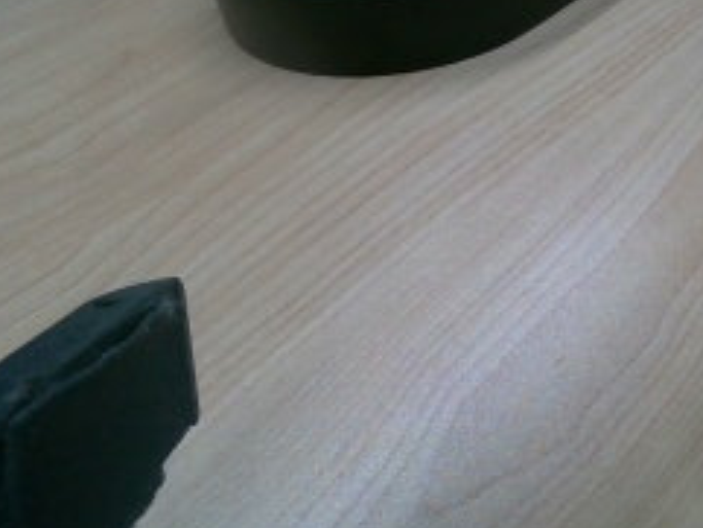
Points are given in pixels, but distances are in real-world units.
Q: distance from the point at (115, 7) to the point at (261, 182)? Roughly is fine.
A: That's roughly 16 cm.
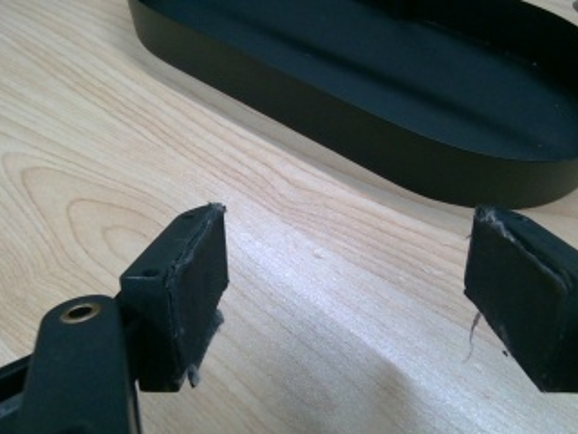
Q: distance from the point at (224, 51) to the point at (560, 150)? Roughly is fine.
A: That's roughly 17 cm.
